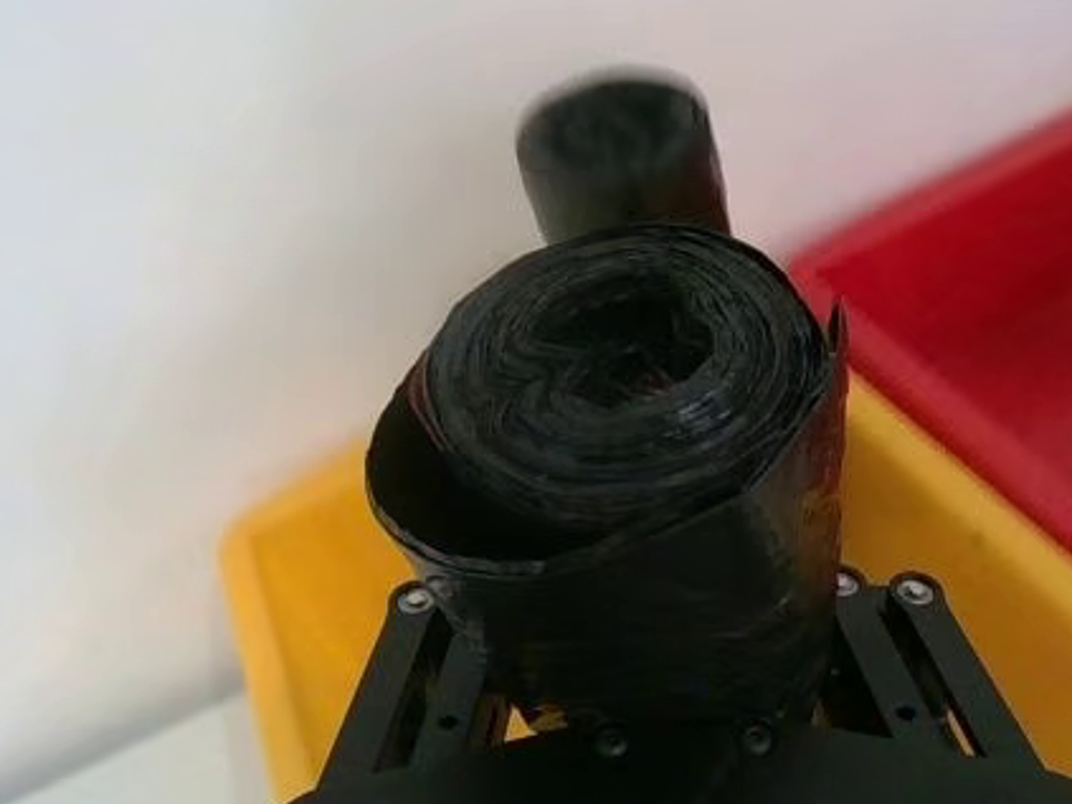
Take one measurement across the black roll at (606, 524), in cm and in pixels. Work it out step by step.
Actual size: about 6.0 cm
Edges: (606, 232), (606, 721)
Size in pixels = 721 - 232 = 489 px
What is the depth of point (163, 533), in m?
0.341
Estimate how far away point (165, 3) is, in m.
0.248
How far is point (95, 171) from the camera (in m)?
0.266
